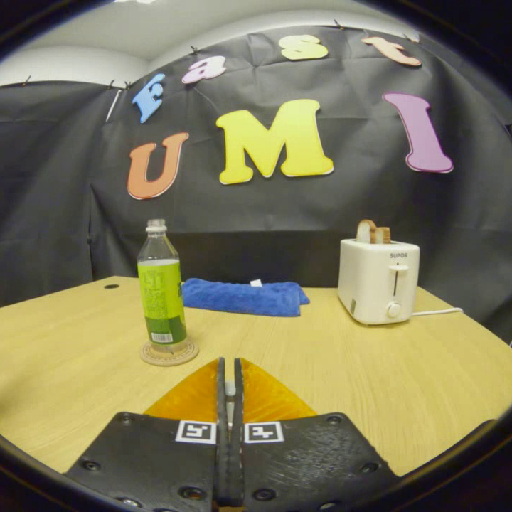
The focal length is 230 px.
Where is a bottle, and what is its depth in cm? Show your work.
Pixel: (160, 260)
Edges: (140, 288), (181, 284)
Apparent size = √((181 − 140)² + (288 − 284)²) = 41 px
Actual size ≈ 5.6 cm
Depth = focal length × actual size / apparent size = 230 × 5.6 / 41 = 31.4 cm
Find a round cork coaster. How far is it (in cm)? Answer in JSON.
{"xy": [156, 356], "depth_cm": 31.2}
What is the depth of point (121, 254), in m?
1.038
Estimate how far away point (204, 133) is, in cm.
72.5
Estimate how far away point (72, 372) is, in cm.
25.1
